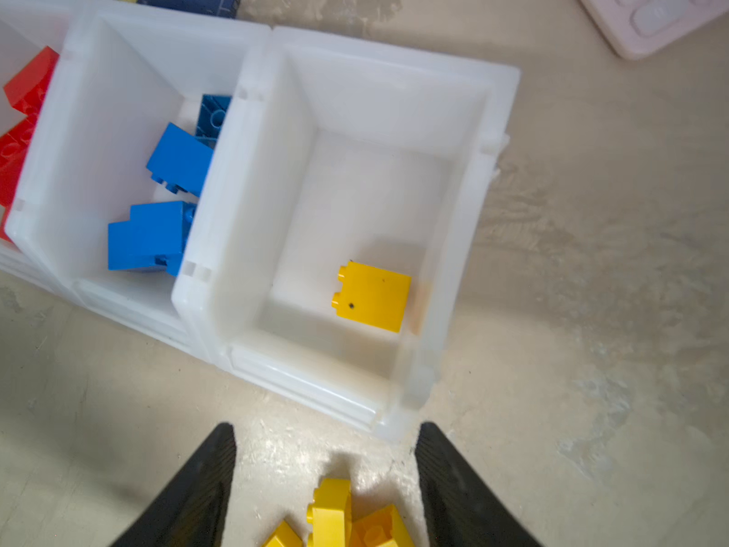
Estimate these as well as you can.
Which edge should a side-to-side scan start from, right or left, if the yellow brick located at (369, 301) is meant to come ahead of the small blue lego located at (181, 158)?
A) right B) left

A)

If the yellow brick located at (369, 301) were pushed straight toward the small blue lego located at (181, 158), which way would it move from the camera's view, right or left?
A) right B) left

B)

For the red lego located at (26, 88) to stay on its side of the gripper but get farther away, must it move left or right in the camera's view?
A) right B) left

B)

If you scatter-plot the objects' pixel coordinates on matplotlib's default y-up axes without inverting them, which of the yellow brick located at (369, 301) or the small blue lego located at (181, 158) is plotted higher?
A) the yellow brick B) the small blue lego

A)

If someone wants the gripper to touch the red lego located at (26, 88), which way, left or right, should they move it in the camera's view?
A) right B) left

B)

